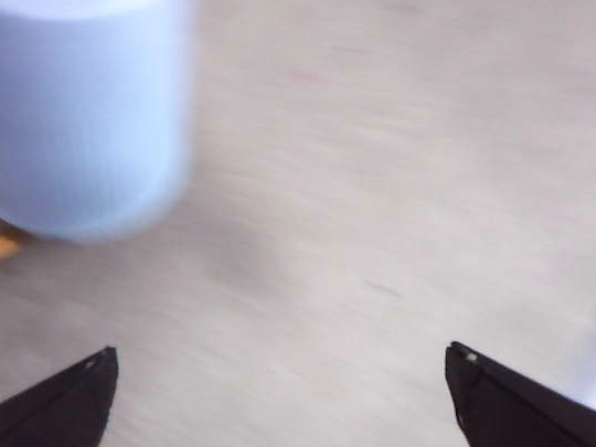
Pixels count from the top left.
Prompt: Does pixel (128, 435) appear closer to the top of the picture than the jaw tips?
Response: no

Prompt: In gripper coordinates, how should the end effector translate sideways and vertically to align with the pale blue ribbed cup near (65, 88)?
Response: left: 5.0 cm; up: 6.8 cm

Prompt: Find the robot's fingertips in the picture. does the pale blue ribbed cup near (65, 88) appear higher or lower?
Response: higher

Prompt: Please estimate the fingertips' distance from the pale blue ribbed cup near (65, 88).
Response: approx. 8.5 cm

